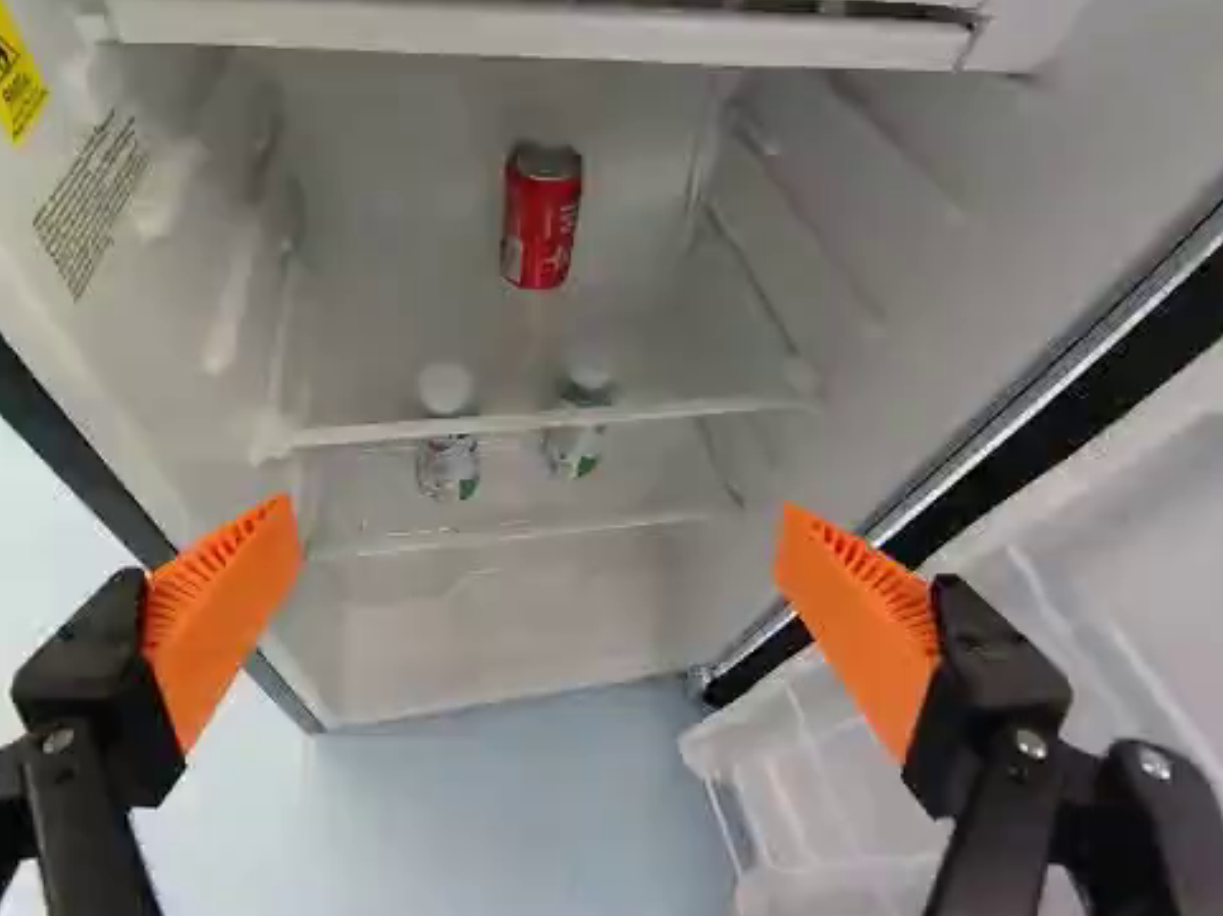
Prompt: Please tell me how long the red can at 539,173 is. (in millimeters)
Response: 106

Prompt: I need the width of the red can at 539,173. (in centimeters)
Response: 5.3

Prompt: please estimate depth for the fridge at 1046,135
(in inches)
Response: 10.8

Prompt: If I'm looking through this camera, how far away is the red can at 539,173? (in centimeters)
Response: 42.8

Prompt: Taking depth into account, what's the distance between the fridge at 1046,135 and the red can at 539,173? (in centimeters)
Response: 28.3

